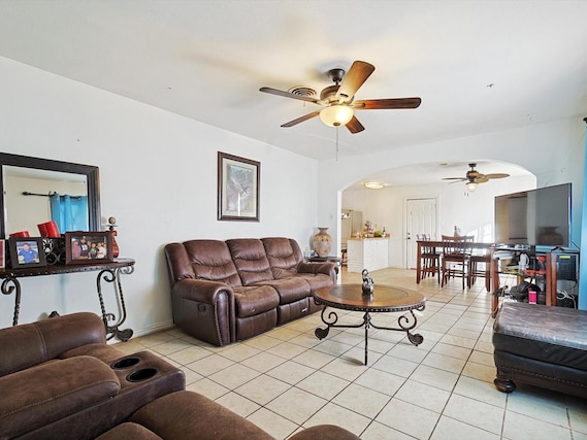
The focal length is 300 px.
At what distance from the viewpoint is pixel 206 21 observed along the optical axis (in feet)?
6.35

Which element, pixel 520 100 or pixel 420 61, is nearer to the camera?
pixel 420 61

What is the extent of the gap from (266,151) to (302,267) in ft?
6.14

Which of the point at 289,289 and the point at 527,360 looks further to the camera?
the point at 289,289

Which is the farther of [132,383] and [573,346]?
[573,346]

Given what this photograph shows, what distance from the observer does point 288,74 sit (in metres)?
2.58

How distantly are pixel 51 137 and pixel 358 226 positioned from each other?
25.9ft

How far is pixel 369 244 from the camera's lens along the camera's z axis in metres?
7.70

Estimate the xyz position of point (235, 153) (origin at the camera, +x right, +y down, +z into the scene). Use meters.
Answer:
(-0.80, -0.94, 4.27)

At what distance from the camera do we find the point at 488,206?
7.42 m

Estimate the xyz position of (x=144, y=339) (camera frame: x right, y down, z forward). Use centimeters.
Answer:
(-151, 122, 315)

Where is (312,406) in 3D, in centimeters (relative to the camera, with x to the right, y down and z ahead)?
(12, 121, 196)

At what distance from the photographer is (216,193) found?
4.02m

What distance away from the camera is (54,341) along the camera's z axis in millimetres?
1651

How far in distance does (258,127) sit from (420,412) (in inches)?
136

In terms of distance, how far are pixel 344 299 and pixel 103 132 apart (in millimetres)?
2786

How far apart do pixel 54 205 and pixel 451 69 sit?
3.54 meters

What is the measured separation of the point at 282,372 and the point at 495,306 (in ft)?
10.3

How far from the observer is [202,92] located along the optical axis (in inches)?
116

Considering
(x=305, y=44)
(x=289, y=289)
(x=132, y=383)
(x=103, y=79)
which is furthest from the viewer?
(x=289, y=289)

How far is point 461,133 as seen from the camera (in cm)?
405

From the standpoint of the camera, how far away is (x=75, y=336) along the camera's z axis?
5.71 feet

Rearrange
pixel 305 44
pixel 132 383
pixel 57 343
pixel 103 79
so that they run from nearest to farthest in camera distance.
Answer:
pixel 132 383 < pixel 57 343 < pixel 305 44 < pixel 103 79
